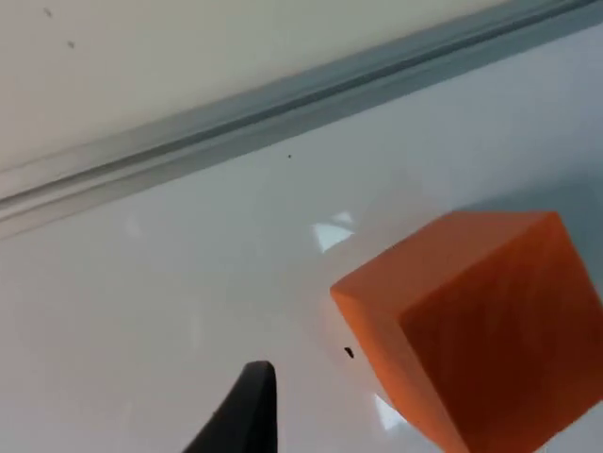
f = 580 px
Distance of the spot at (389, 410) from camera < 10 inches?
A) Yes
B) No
A
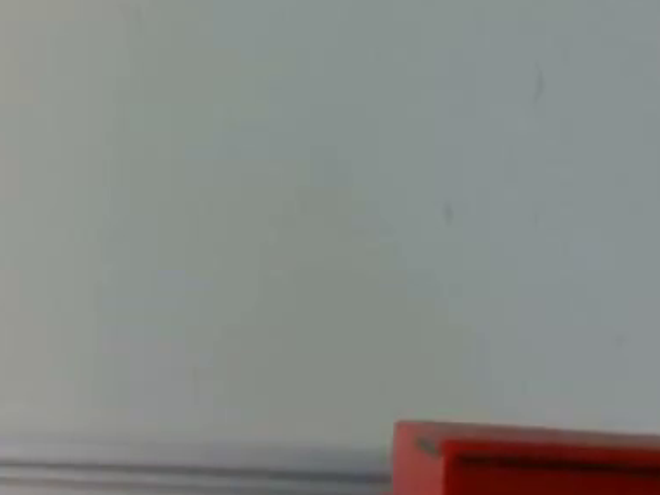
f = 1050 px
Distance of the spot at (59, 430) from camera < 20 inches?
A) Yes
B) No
A
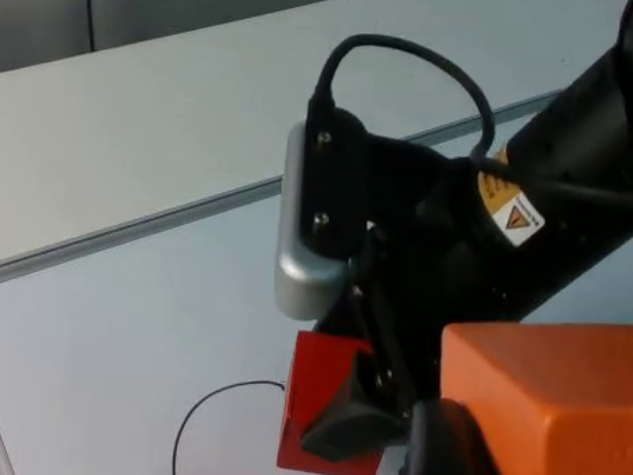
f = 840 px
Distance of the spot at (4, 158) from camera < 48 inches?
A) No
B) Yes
B
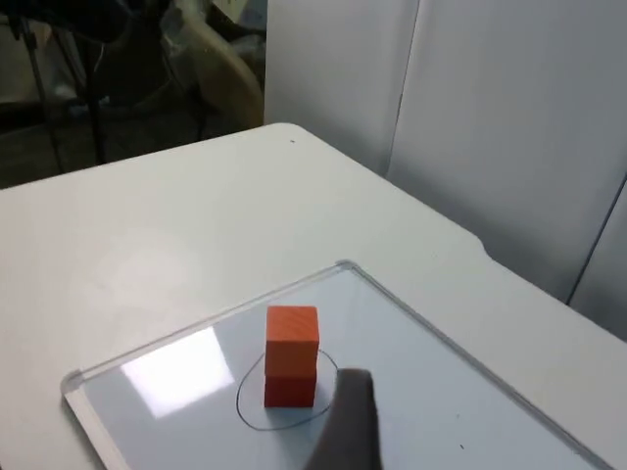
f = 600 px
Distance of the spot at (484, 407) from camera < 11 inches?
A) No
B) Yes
A
